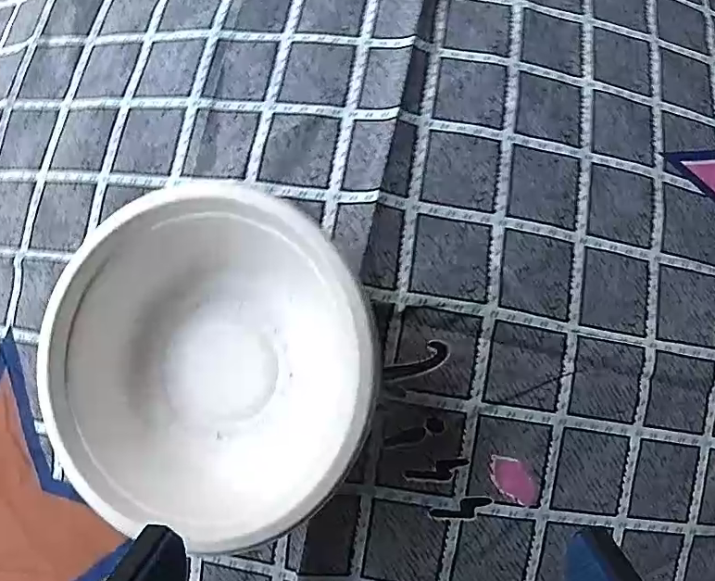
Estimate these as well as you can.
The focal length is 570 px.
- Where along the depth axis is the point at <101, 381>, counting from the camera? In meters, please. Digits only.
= 0.196
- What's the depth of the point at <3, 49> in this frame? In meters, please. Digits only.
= 0.271
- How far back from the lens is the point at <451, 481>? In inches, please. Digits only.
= 8.5
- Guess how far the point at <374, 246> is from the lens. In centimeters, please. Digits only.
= 23.2
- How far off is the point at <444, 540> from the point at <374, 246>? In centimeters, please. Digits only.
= 12.3
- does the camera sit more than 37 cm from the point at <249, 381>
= no
